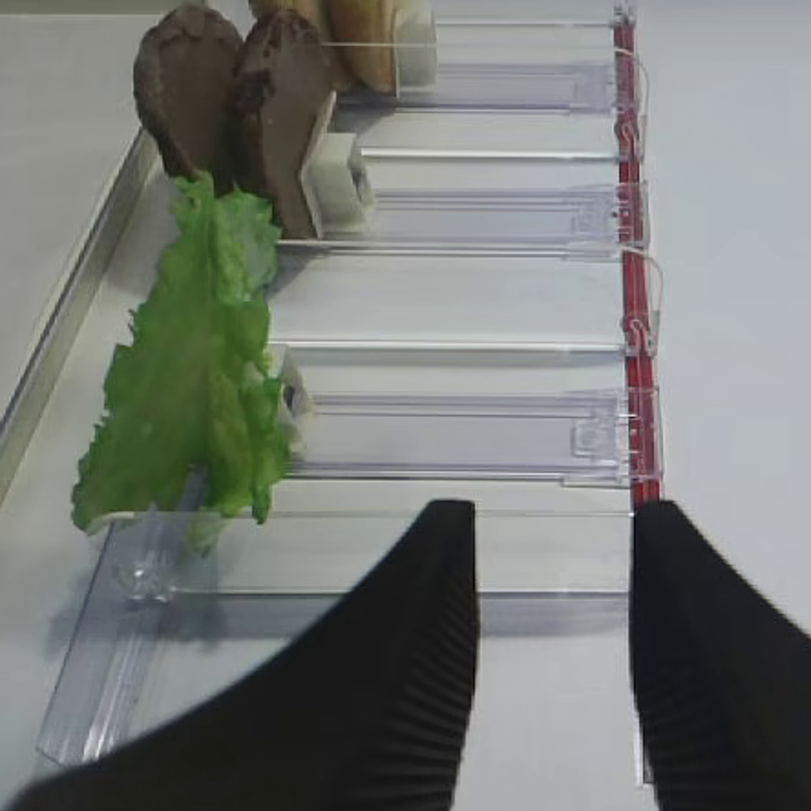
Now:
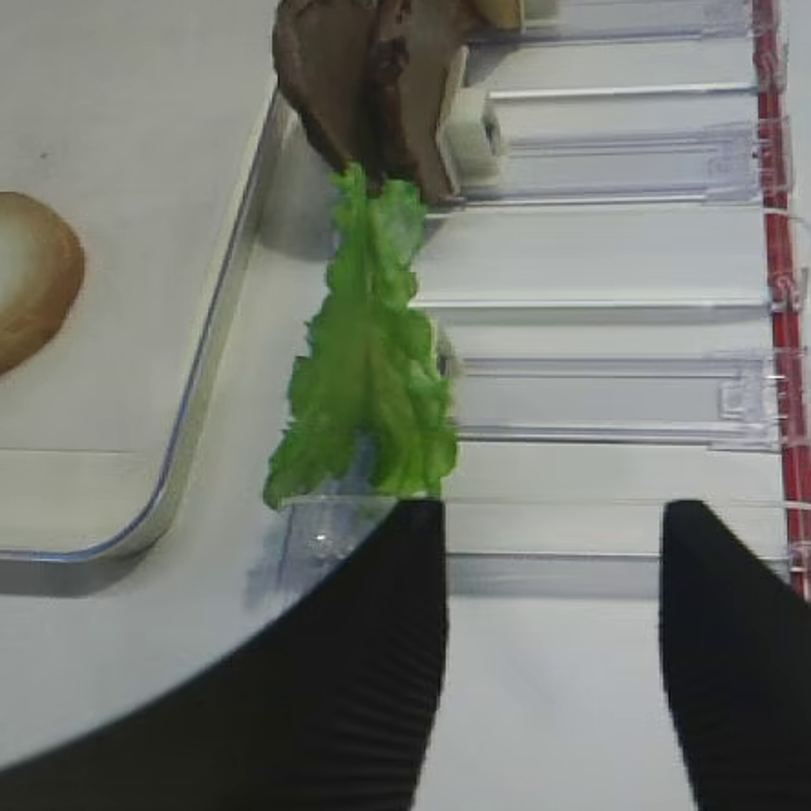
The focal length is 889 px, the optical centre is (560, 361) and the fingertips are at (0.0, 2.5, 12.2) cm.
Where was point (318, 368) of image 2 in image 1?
[142, 360]
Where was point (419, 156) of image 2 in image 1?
[279, 190]
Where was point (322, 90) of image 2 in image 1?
[182, 117]
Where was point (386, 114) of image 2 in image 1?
[246, 142]
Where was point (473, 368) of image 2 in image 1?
[324, 405]
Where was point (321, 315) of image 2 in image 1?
[148, 303]
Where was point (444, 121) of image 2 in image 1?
[309, 161]
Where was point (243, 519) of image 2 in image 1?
[53, 563]
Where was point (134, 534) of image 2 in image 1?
out of view
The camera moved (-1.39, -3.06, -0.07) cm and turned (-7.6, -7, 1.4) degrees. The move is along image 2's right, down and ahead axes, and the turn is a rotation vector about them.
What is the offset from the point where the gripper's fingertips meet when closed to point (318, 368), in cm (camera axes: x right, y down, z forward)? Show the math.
In image 1: (142, 360)
Lens distortion: small
With the camera's turn undone = (142, 360) rotated by (7.6, 7, -1.4) degrees = (264, 253)
Parallax in y = 253 - 368 = -115 px
Pixels from centre = 253 - 361 = -108 px
Depth = (focal length · move down - pixels from centre · move ahead) / parallax = (889 · (-3.06) - (-108) · (-0.07)) / (-115) = (-2720.34 - 7.56) / (-115) = -2727.9 / (-115) = 23.7 cm
Right of the camera = (x - centre x) · depth / focal length = (318 - 560) · 23.7 / 889 = -6.5 cm
Down from the camera = (y - centre y) · depth / focal length = (368 - 361) · 23.7 / 889 = 0.2 cm
Offset = (right, down, depth) - fingertips = (-6.5, 0.2, 23.7) - (0.0, 2.5, 12.2) = (-6.5, -2.3, 11.5) cm
Between the fingers? no
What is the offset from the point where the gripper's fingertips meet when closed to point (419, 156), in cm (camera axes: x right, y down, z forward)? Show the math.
In image 1: (279, 190)
Lens distortion: small
With the camera's turn undone = (279, 190) rotated by (7.6, 7, -1.4) degrees = (382, 77)
Parallax in y = 77 - 156 = -79 px
Pixels from centre = 77 - 361 = -284 px
Depth = (focal length · move down - pixels from centre · move ahead) / parallax = (889 · (-3.06) - (-284) · (-0.07)) / (-79) = (-2720.34 - 19.88) / (-79) = -2740.22 / (-79) = 34.7 cm
Right of the camera = (x - centre x) · depth / focal length = (419 - 560) · 34.7 / 889 = -5.5 cm
Down from the camera = (y - centre y) · depth / focal length = (156 - 361) · 34.7 / 889 = -8.0 cm
Offset = (right, down, depth) - fingertips = (-5.5, -8.0, 34.7) - (0.0, 2.5, 12.2) = (-5.5, -10.5, 22.5) cm
Between the fingers? no
